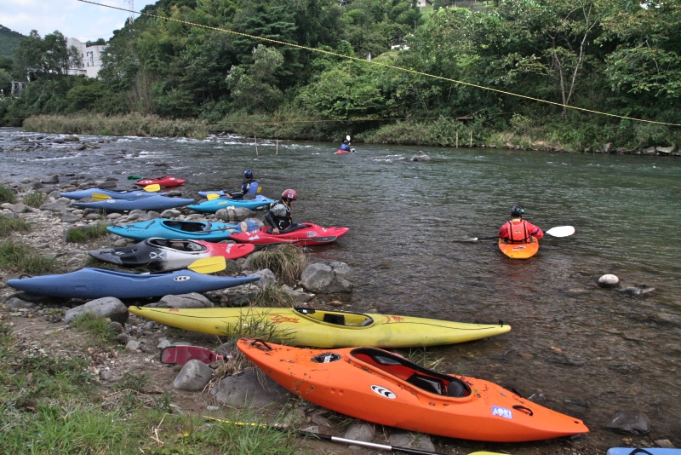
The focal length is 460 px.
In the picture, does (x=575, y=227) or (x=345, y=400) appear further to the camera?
(x=575, y=227)

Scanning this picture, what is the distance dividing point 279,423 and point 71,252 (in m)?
4.51

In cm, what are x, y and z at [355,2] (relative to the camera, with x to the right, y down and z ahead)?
(193, -2918, 6025)

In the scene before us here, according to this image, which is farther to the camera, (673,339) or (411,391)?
(673,339)

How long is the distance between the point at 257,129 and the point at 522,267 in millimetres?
24620

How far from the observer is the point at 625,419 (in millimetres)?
3115

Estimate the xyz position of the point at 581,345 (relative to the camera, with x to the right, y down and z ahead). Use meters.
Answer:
(2.16, 1.06, 4.16)

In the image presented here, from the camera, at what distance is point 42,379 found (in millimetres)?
2604

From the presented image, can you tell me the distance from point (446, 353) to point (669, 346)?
1.98 metres

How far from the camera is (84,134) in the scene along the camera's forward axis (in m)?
29.6

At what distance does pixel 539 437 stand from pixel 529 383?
0.79m

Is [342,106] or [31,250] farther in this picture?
[342,106]

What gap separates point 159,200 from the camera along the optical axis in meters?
9.23

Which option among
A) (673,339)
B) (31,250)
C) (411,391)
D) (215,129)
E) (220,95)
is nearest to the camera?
(411,391)

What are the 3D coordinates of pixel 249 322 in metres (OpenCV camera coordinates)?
(-0.77, 0.80, 3.92)

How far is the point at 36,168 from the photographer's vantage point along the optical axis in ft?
48.4

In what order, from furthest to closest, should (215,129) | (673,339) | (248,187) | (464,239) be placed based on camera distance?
(215,129) > (248,187) > (464,239) > (673,339)

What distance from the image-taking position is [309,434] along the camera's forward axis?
2697 millimetres

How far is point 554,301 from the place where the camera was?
5.12 meters

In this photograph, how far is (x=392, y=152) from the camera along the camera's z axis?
19.9m

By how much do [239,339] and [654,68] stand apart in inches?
792

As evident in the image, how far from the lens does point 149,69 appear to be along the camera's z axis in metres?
41.6

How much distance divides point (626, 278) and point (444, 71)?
21584 millimetres
